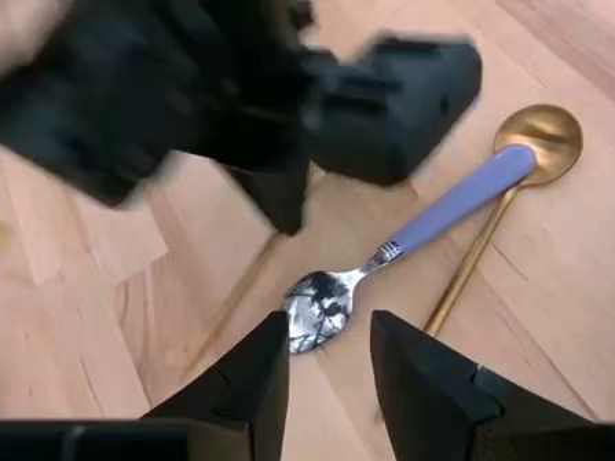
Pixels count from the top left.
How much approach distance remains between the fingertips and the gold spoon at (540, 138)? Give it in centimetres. 14 centimetres along the approach axis.
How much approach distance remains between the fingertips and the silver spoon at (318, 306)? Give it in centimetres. 11 centimetres along the approach axis.
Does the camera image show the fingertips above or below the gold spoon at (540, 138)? In the camera image, the fingertips are below the gold spoon at (540, 138).
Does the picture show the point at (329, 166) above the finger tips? Yes.
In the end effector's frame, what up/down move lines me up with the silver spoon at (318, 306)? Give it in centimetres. It's 5 centimetres down.
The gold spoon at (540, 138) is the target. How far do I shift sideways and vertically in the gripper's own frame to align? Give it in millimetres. Shift 115 millimetres right and 30 millimetres up.
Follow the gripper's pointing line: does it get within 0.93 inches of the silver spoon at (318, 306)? no
